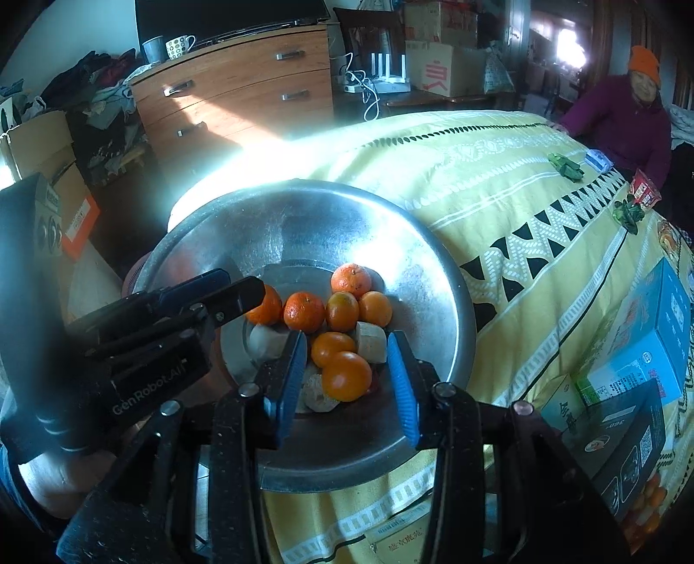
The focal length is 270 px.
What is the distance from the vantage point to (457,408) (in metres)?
0.066

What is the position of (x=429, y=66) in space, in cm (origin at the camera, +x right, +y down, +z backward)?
(47.5, -114.3, -106.4)

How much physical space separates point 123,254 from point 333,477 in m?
1.300

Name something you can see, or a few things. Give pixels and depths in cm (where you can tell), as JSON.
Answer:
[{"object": "wide steel basin", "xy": [403, 234], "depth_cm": 26.4}, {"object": "large orange", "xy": [347, 375], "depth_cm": 18.7}, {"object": "black box", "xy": [620, 442]}, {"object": "blue carton", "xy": [651, 339]}]

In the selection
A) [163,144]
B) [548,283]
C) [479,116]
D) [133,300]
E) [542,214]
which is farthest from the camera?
[163,144]

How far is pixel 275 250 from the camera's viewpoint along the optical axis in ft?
0.973

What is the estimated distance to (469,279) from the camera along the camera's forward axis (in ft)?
0.947

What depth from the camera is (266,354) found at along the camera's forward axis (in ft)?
0.737

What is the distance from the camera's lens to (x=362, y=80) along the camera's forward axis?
0.986 meters

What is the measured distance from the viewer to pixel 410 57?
1097 mm

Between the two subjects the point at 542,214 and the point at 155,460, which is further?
the point at 542,214

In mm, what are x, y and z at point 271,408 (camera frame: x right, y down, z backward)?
(-21, 39, -71)

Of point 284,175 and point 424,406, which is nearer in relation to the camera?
point 424,406

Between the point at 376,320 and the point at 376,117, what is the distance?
1156 mm

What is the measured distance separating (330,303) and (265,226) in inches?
4.47

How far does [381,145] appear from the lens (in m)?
0.463

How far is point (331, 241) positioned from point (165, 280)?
183 mm

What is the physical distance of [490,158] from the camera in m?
0.464
